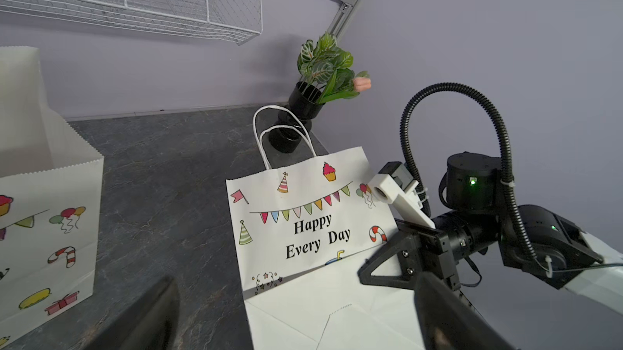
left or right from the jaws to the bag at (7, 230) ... left
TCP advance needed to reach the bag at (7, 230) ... 3 inches
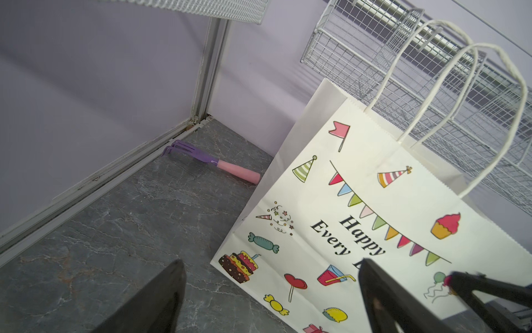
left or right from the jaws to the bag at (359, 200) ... right
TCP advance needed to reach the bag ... 3 inches
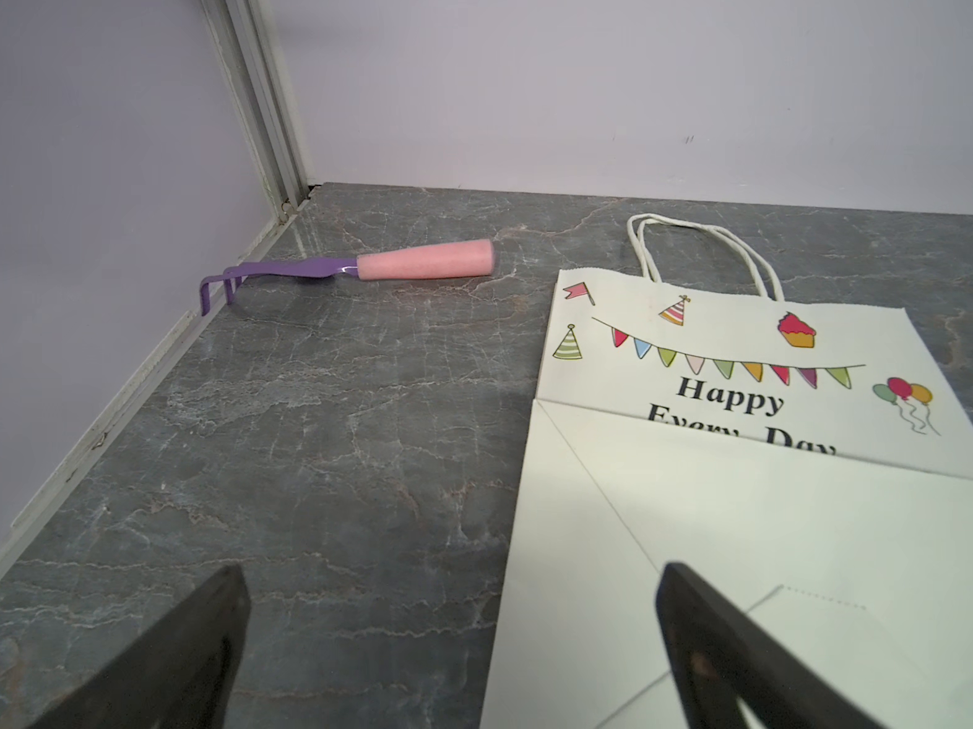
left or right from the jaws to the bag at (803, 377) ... right
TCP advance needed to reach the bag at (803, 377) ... 6 inches
